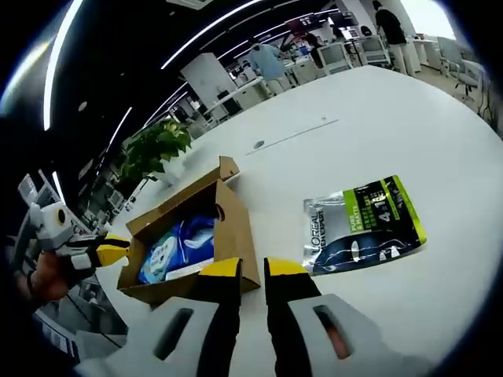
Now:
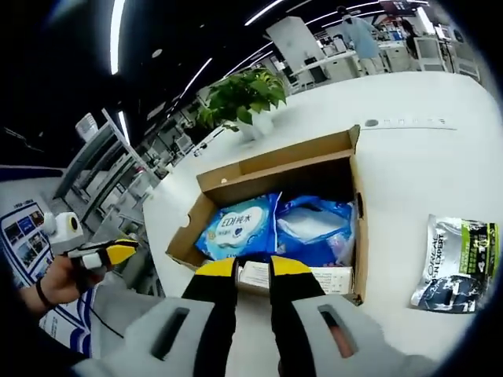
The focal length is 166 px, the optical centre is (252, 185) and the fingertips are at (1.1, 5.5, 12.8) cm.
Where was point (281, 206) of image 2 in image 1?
[184, 230]
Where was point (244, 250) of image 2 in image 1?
[166, 269]
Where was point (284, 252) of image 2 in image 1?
[188, 261]
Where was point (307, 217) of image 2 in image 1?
[203, 233]
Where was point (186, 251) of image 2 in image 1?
[133, 285]
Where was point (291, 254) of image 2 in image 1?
[193, 260]
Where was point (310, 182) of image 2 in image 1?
[197, 208]
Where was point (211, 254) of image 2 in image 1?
[150, 282]
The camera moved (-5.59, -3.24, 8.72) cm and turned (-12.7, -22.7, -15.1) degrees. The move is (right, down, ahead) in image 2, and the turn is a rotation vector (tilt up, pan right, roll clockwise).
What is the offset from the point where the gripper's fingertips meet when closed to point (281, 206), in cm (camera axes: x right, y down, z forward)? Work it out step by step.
In image 1: (184, 230)
Lens distortion: too large to triangulate
Estimated depth: about 22.8 cm
Right of the camera = (x - centre x) * depth / focal length = (281 - 252) * 22.8 / 166 = 4.0 cm
Down from the camera = (y - centre y) * depth / focal length = (206 - 185) * 22.8 / 166 = 2.9 cm
From the fingertips = (right, down, depth) - fingertips = (4.0, 2.9, 22.8) - (1.1, 5.5, 12.8) = (2.9, -2.6, 10.0) cm
Is that point where the fingertips would close? no
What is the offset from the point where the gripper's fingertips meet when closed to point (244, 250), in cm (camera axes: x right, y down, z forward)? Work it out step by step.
In image 1: (166, 269)
Lens distortion: too large to triangulate
Estimated depth: about 21.4 cm
Right of the camera: about -1.0 cm
Down from the camera: about 8.9 cm
From the fingertips = (right, down, depth) - fingertips = (-1.0, 8.9, 21.4) - (1.1, 5.5, 12.8) = (-2.1, 3.4, 8.6) cm
Is that point where the fingertips would close? no
